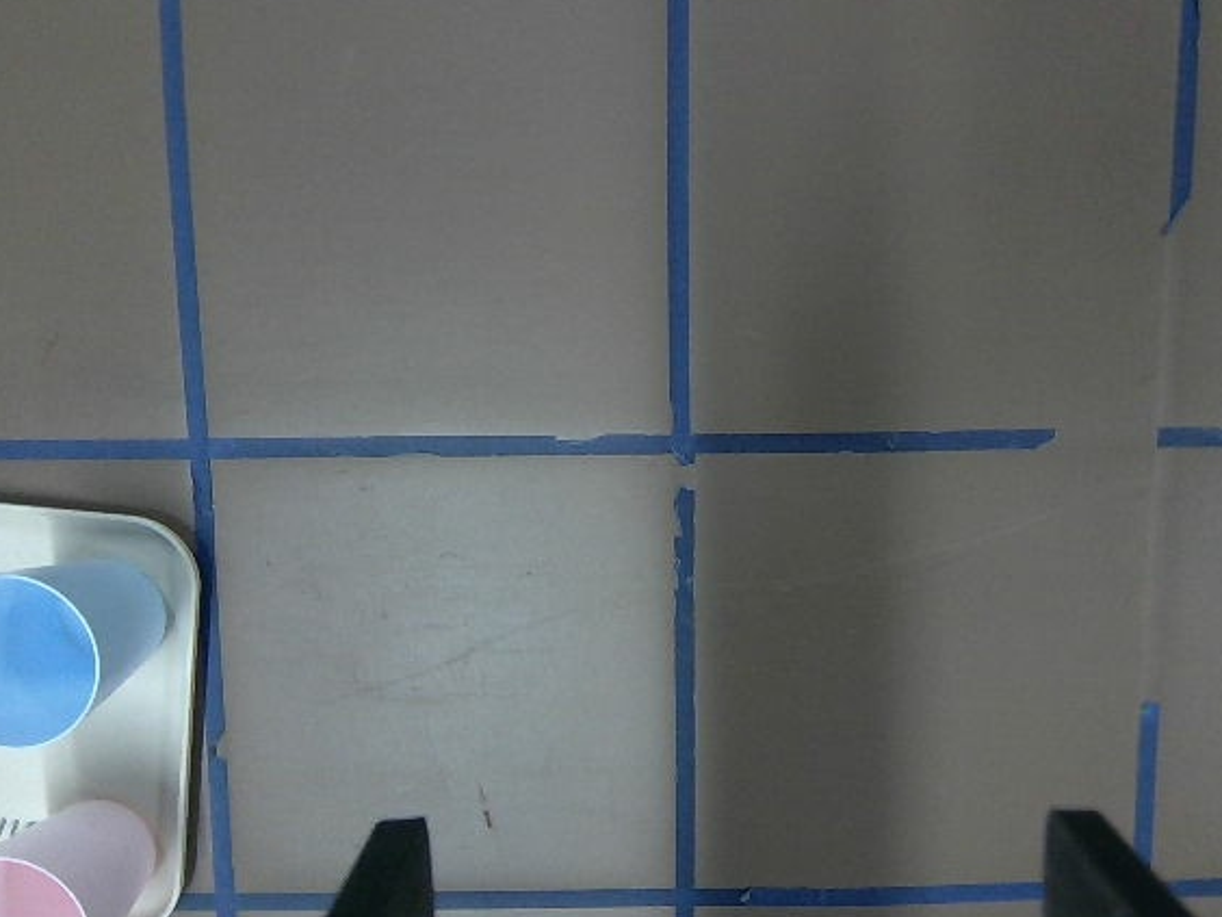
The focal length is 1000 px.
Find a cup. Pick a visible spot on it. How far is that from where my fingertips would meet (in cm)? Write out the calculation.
Where the fingertips would meet: at (731, 834), depth ≈ 16.0 cm
Cup: at (53, 638), depth ≈ 48.6 cm
Ahead = object depth − fingertip depth = 48.6 − 16.0 = 32.6 cm
Right of the fingertips ≈ -30.6 cm
Down from the fingertips ≈ 2.4 cm
Total distance = √(ahead² + right² + down²) = √(32.6² + (-30.6)² + 2.4²) = 44.8 cm
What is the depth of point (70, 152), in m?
0.479
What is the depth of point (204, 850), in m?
0.522
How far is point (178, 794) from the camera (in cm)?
51.3
